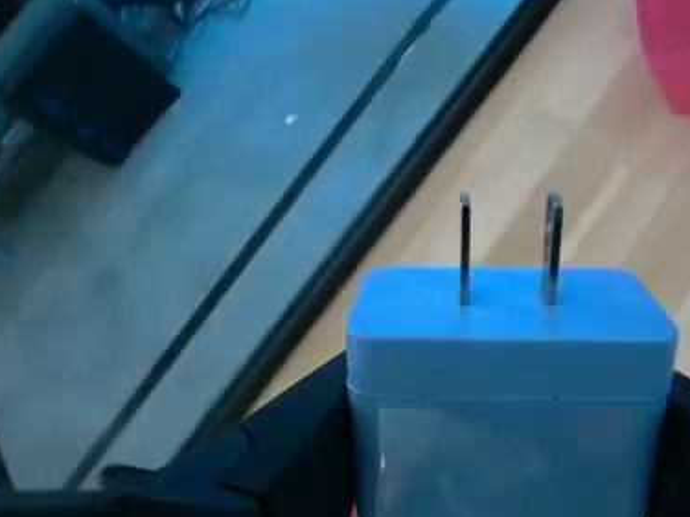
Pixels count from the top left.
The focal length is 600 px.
- distance from the surface at (289,83) to the blue plug adapter at (506,396): 236.5 cm
- nearer of the blue plug adapter at (506,396) and the surface at (116,190): the blue plug adapter at (506,396)
- depth reading for the surface at (59,276): 262.3 cm
- distance camera to the surface at (273,449): 6.9 cm
- the surface at (258,486) vs the surface at (166,287) closest: the surface at (258,486)
- farther object (the surface at (453,444) | the surface at (289,83)): the surface at (289,83)
